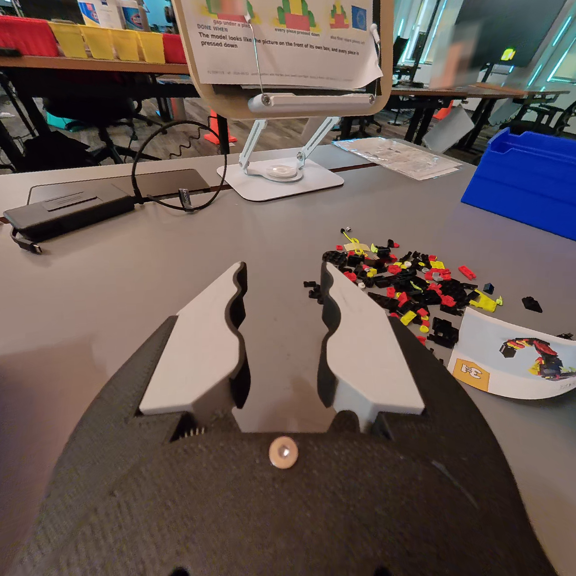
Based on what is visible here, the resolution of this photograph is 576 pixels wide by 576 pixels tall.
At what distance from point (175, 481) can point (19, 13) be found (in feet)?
9.004

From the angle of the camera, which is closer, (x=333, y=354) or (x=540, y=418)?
(x=333, y=354)

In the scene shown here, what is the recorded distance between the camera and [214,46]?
26.5 centimetres

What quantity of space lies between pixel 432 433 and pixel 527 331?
0.291m

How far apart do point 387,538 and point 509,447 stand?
211 mm

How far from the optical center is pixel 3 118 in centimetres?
254.0

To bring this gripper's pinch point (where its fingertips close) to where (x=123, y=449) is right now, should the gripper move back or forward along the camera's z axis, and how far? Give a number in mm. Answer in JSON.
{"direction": "back", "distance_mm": 99}

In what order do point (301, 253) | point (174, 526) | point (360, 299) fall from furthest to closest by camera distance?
point (301, 253) > point (360, 299) > point (174, 526)

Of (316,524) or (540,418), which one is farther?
(540,418)

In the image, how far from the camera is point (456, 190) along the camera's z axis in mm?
522

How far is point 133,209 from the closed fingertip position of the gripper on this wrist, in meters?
0.324

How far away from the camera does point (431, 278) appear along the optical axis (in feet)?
0.982

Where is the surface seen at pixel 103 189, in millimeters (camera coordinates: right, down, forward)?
(-270, -144, 352)

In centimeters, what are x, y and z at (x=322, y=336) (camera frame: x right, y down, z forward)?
(3.3, 4.6, 23.0)

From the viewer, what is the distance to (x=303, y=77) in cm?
32.2

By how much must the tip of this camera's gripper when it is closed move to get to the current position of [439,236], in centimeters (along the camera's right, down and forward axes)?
(23.8, -6.6, 22.6)

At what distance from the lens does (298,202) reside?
0.422 metres

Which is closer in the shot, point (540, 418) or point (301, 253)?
point (540, 418)

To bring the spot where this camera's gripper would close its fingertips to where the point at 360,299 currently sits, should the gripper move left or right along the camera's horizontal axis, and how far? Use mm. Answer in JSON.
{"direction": "right", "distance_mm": 31}

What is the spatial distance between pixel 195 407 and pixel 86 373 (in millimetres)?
186

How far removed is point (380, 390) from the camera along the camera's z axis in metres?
0.067

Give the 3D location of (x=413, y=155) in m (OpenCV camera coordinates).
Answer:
(0.349, -0.368, 0.671)

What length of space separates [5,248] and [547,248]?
28.97 inches

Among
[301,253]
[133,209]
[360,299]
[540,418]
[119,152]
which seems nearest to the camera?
[360,299]

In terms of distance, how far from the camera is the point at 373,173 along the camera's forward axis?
55.4 centimetres

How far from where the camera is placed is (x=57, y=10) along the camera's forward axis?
4.924ft

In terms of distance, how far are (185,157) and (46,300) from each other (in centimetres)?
272.4
